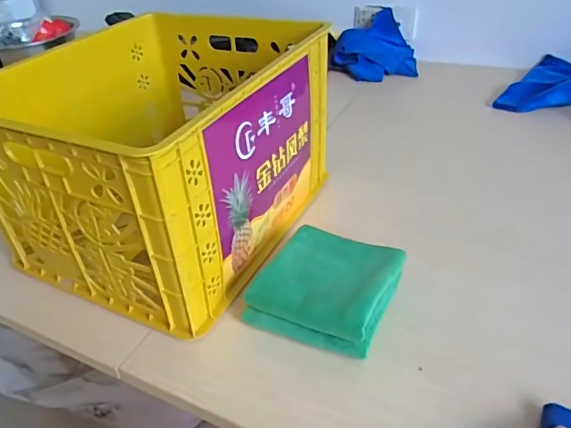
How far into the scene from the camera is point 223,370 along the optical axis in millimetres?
592

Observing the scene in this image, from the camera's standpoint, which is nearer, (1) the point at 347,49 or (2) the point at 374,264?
(2) the point at 374,264

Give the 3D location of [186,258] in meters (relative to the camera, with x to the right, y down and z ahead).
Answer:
(-0.120, 0.054, 0.570)

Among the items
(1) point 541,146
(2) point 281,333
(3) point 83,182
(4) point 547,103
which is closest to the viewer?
(3) point 83,182

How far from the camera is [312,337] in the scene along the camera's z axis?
607 millimetres

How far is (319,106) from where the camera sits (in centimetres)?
85.3

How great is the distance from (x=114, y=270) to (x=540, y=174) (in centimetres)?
89.3

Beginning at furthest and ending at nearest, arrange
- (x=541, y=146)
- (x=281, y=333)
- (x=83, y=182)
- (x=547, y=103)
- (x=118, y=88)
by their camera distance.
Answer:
1. (x=547, y=103)
2. (x=541, y=146)
3. (x=118, y=88)
4. (x=281, y=333)
5. (x=83, y=182)

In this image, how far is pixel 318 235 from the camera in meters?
0.727

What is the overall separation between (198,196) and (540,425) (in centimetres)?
44.3

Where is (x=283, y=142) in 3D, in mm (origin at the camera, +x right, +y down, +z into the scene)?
(-4, -110, 735)

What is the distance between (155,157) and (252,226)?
0.817 feet

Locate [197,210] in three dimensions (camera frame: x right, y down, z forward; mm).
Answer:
(-105, -4, 563)

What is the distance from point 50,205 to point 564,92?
3.967 ft

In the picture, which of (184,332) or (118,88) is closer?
(184,332)

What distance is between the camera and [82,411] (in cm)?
128.2

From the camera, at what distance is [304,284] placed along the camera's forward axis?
630 mm

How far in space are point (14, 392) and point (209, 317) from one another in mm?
1053

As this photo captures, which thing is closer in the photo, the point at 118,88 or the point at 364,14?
the point at 118,88

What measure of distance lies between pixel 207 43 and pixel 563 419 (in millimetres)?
837

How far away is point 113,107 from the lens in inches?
38.07

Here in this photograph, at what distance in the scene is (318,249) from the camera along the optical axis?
0.700m

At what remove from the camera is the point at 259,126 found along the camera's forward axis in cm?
65.0
